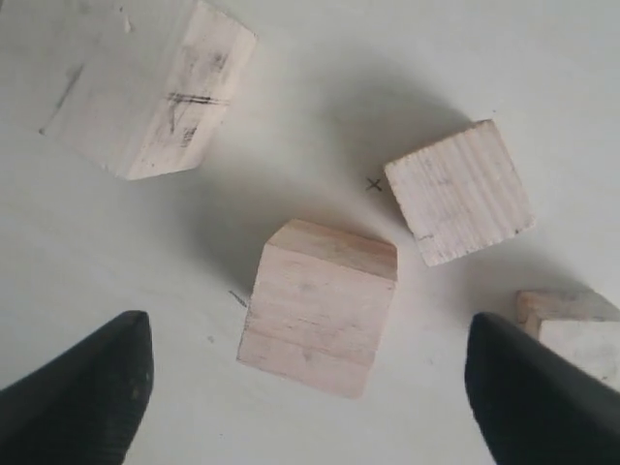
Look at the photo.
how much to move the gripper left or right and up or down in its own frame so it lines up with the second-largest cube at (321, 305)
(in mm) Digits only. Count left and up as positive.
(-7, -39)

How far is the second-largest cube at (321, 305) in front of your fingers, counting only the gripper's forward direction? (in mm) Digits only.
81

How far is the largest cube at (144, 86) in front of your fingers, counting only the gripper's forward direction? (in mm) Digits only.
98

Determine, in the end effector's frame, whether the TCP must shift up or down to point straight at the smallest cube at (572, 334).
down

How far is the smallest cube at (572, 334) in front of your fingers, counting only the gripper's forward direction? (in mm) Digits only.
81

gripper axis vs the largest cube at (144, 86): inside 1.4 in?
no

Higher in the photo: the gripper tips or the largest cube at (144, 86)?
the largest cube at (144, 86)

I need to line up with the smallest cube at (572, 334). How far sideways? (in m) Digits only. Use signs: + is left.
-0.119

